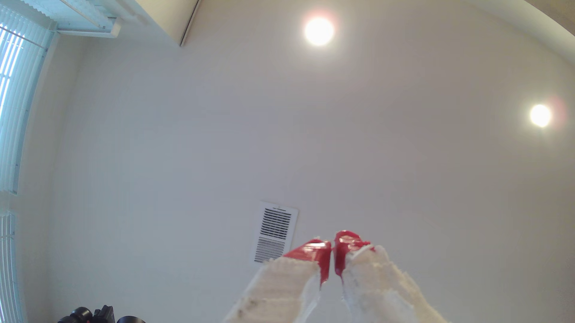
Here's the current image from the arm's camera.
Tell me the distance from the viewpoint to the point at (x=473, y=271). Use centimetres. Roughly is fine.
70 centimetres
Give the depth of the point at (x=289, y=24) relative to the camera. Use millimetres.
712 millimetres
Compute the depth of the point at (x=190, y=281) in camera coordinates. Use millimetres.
708 millimetres
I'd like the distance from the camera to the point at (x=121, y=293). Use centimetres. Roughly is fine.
71 centimetres
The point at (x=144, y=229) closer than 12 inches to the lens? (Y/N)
N
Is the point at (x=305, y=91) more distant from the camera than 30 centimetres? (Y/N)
Y
